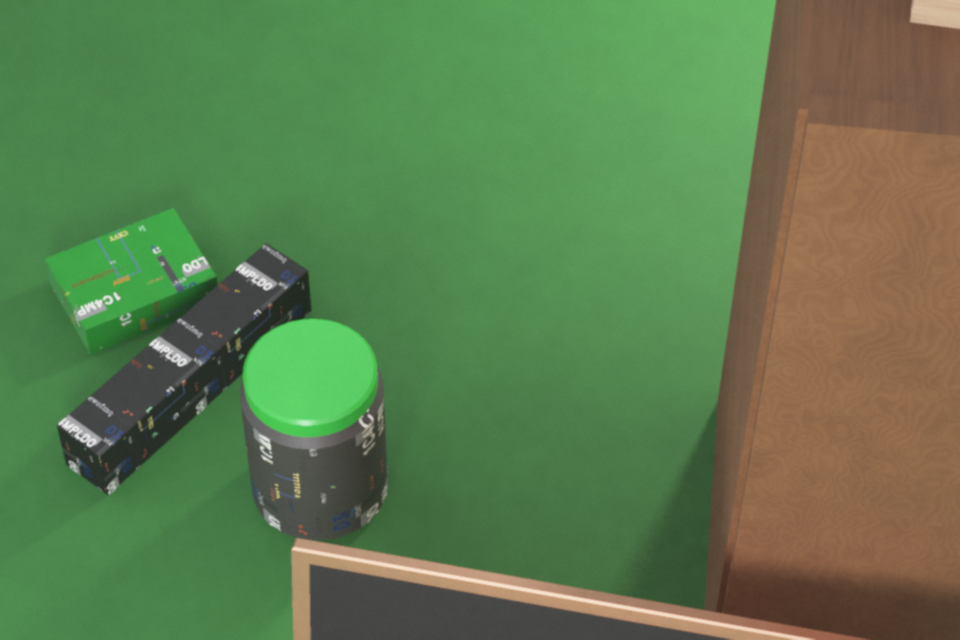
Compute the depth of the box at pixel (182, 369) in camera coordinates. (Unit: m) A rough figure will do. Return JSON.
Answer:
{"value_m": 1.4}
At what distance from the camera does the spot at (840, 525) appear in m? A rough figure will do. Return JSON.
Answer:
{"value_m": 1.1}
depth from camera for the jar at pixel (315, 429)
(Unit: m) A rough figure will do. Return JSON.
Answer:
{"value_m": 1.3}
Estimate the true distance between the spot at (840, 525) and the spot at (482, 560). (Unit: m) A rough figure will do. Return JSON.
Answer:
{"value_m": 0.3}
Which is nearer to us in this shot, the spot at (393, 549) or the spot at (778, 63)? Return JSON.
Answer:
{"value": "spot at (778, 63)"}
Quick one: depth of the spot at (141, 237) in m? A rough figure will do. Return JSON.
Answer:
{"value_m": 1.5}
